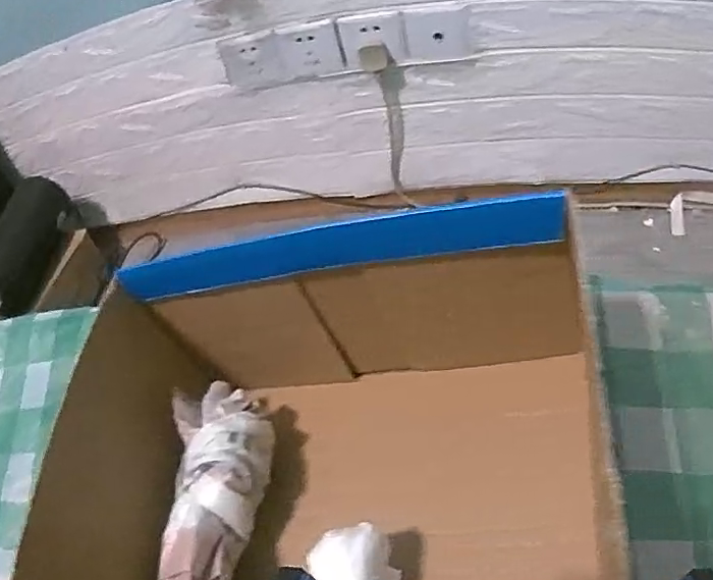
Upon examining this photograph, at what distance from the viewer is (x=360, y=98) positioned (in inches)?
33.48

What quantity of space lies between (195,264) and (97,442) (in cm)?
9.4

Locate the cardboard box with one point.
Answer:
(599, 498)

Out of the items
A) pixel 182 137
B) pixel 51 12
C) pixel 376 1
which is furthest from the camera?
pixel 182 137

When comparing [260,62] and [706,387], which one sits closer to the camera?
[706,387]

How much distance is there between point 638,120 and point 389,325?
2.126ft

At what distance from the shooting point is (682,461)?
10.12 inches

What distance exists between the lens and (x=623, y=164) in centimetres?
84.1

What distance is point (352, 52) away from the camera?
2.606 feet

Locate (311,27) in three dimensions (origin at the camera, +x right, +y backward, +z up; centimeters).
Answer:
(-7.2, -77.3, 34.6)

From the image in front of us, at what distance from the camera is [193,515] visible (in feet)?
0.877

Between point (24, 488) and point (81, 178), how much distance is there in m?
0.788

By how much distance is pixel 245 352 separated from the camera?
0.337 m

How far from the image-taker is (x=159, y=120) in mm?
930

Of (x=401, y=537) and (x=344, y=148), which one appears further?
(x=344, y=148)

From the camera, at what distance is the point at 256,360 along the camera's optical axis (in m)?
0.341

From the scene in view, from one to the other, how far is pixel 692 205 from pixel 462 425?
0.724 metres

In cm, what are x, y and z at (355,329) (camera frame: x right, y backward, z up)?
(0.0, -31.2, -2.0)
